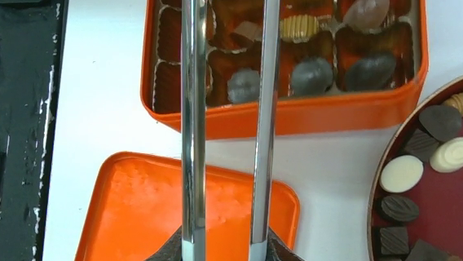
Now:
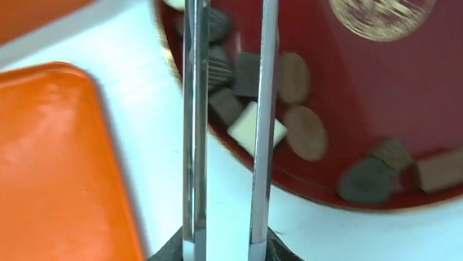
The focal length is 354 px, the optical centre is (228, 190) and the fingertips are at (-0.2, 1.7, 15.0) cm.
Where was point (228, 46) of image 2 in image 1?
[411, 231]
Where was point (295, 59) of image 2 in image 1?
out of view
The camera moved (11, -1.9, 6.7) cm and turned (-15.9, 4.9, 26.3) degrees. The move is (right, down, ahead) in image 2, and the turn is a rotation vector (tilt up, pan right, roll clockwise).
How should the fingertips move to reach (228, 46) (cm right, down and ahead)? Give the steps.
In image 1: (411, 231)
Lens distortion: small
Corrected for the turn = (411, 231) rotated by (15.9, -4.9, -26.3) degrees = (358, 57)
Shift in x = 358 − 228 = 130 px
Pixels from centre = 358 − 228 = 130 px
Depth = (focal length × move right − pixels from centre × move ahead) ÷ shift = (354 × 11 − 130 × 6.7) ÷ 130 = (3894 − 871) ÷ 130 = 3023 ÷ 130 = 23.3 cm
Right of the camera = (x − centre x) × depth ÷ focal length = (228 − 228) × 23.3 ÷ 354 = 0.0 cm
Down from the camera = (y − centre y) × depth ÷ focal length = (46 − 190) × 23.3 ÷ 354 = -9.5 cm
Offset = (right, down, depth) − fingertips = (0.0, -9.5, 23.3) − (-0.2, 1.7, 15.0) = (0.2, -11.2, 8.3) cm
Between the fingers? no
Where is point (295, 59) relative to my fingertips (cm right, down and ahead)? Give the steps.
In image 1: out of view, so can't triangulate
Depth ≈ 22.6 cm
Right of the camera = (x − centre x) × depth ÷ focal length = (295 − 228) × 22.6 ÷ 354 = 4.3 cm
Down from the camera = (y − centre y) × depth ÷ focal length = (59 − 190) × 22.6 ÷ 354 = -8.4 cm
Offset = (right, down, depth) − fingertips = (4.3, -8.4, 22.6) − (-0.2, 1.7, 15.0) = (4.5, -10.1, 7.6) cm
Between the fingers? no
